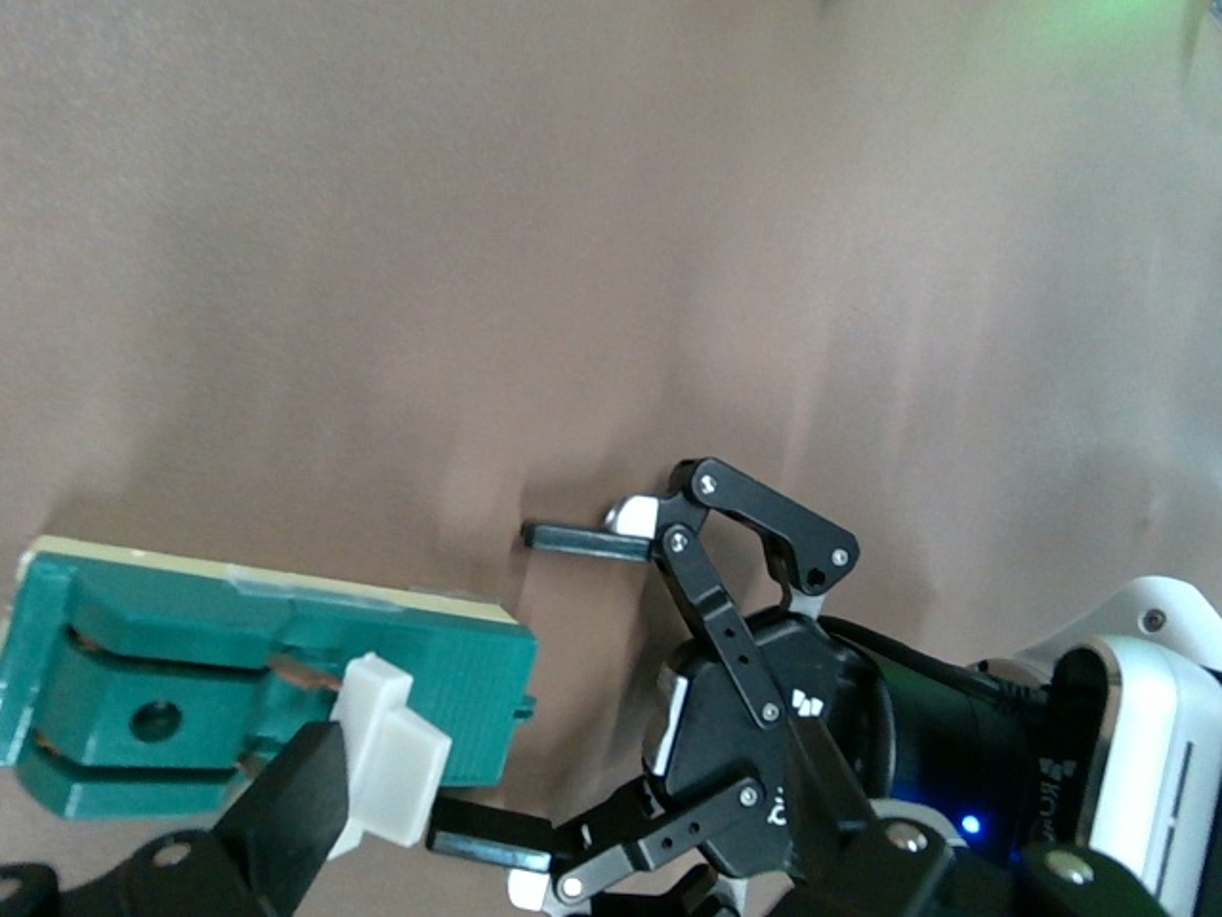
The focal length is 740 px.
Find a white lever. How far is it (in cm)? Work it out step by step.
Position in the image: (392, 755)
Edge pixels: (389, 842), (392, 666)
Size in the image = √((392 − 389)² + (842 − 666)²) = 176 px
Real size ≈ 3.4 cm
Depth = focal length × real size ÷ size in the image = 740 × 3.4 ÷ 176 = 14.3 cm
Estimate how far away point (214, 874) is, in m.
0.098
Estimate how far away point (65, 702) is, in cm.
14.4
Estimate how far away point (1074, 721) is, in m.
0.193
